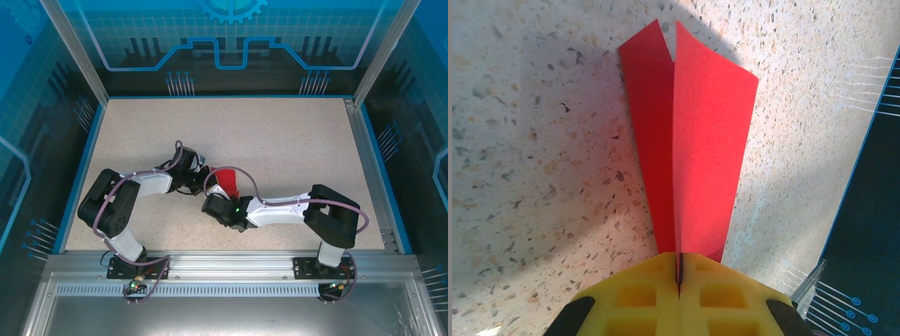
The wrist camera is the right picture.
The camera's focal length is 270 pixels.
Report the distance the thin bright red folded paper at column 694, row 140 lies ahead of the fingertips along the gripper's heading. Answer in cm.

5.0 centimeters

